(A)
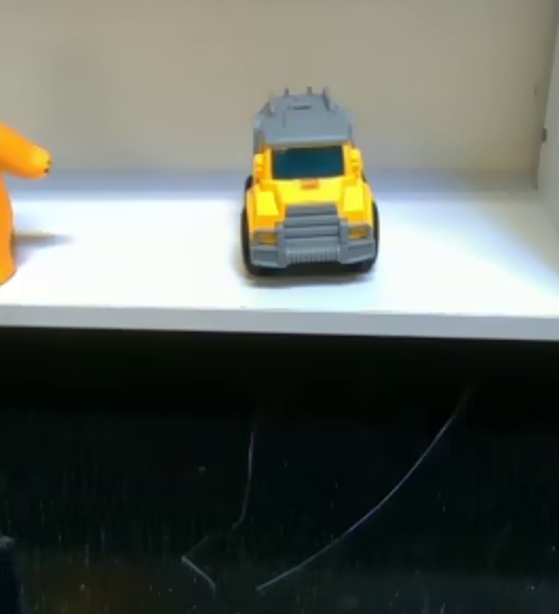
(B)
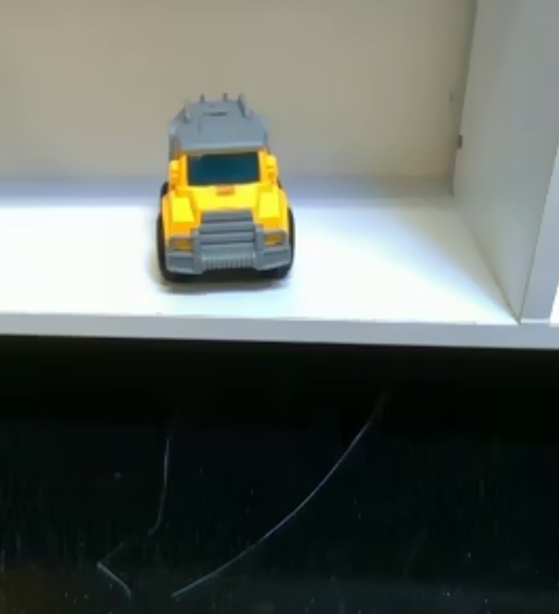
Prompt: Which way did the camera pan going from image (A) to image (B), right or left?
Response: right

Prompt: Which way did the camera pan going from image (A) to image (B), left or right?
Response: right

